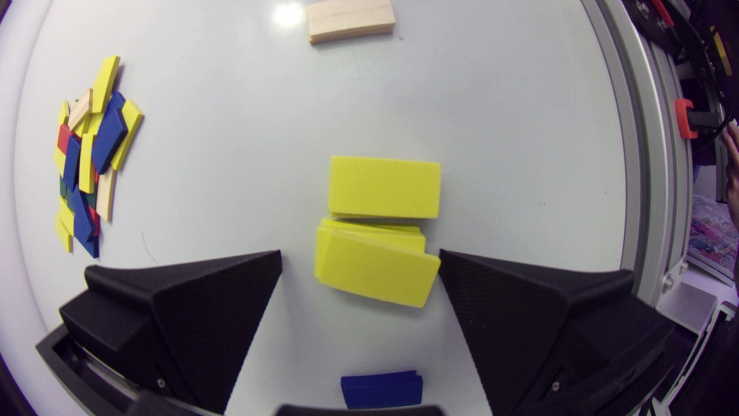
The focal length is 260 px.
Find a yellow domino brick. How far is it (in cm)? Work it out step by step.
Position in the image: (378, 186)
Opposite edges: (329, 186), (440, 191)
Span in pixels = √((440 - 329)² + (191 - 186)²) = 111 px
Actual span ≈ 4.2 cm
Distance from the camera = focal length × actual span / span in pixels = 260 × 4.2 / 111 = 9.8 cm
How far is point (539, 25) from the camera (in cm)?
10.4
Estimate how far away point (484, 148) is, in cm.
11.0
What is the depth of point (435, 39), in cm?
10.8
